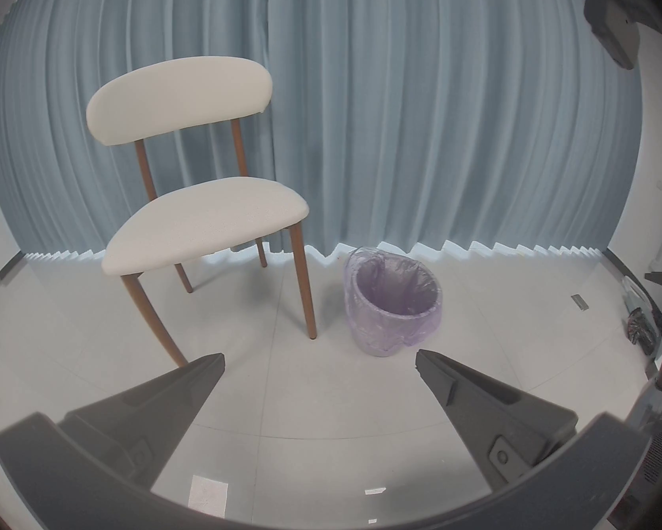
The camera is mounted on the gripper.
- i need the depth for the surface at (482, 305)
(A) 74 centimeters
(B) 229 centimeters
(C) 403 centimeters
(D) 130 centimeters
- A
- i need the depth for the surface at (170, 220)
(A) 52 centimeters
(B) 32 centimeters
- B
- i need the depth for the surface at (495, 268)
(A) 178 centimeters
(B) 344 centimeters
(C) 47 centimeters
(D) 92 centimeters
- D
